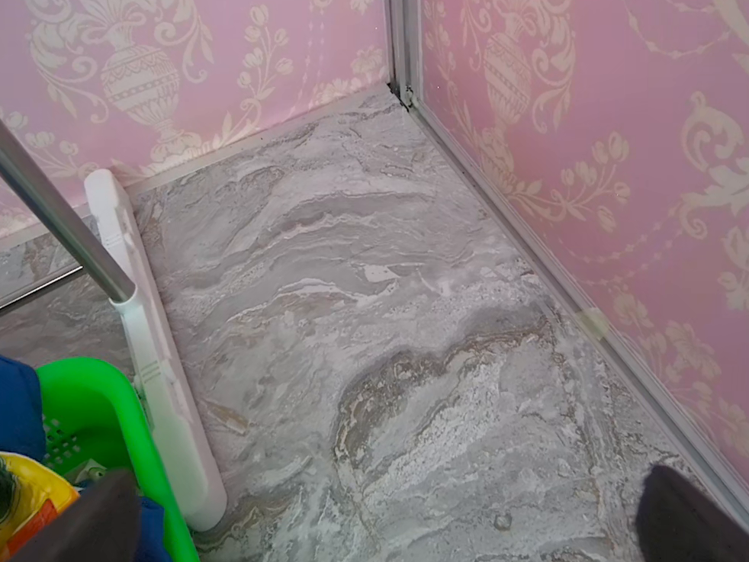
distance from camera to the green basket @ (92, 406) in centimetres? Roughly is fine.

Depth: 39 cm.

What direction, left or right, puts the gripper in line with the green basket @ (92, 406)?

My answer: left.

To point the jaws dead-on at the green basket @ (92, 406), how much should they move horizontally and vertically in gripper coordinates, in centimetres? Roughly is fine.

You'd move 22 cm left and 22 cm down.

